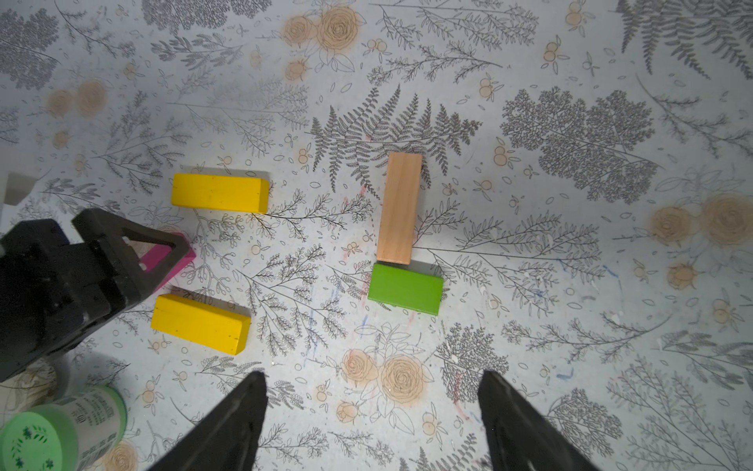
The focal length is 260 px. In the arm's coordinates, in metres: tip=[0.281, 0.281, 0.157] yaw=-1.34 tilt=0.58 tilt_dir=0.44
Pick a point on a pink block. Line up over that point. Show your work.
Pink block: pixel (158, 249)
Spot straight below the gripper: (396, 314)
Gap right in the picture ~ -0.203 m
Gap up in the picture ~ 0.051 m
Picture right, in the arm's axes = (cos(yaw), sin(yaw)) = (cos(-1.34), sin(-1.34)) = (0.229, -0.973)
Picture up, in the arm's axes = (-sin(yaw), cos(yaw)) = (0.973, 0.229)
Move = gap right * picture right + gap up * picture up = -0.203 * (0.229, -0.973) + 0.051 * (0.973, 0.229) = (0.003, 0.209) m
Target = tip + move = (0.281, 0.281) + (0.003, 0.209) = (0.284, 0.490) m
Distance to move = sqrt(0.003**2 + 0.209**2) = 0.209 m
Lined up to begin with (within 0.02 m)? 0.209 >= 0.02, so no
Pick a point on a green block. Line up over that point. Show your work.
Green block: pixel (409, 290)
Spot straight below the gripper: (396, 314)
Gap right in the picture ~ 0.011 m
Gap up in the picture ~ 0.021 m
Picture right, in the arm's axes = (cos(yaw), sin(yaw)) = (cos(-1.34), sin(-1.34)) = (0.229, -0.973)
Picture up, in the arm's axes = (-sin(yaw), cos(yaw)) = (0.973, 0.229)
Move = gap right * picture right + gap up * picture up = 0.011 * (0.229, -0.973) + 0.021 * (0.973, 0.229) = (0.023, -0.006) m
Target = tip + move = (0.281, 0.281) + (0.023, -0.006) = (0.304, 0.275) m
Distance to move = sqrt(0.023**2 + (-0.006)**2) = 0.024 m
Lined up to begin with (within 0.02 m)? 0.024 >= 0.02, so no
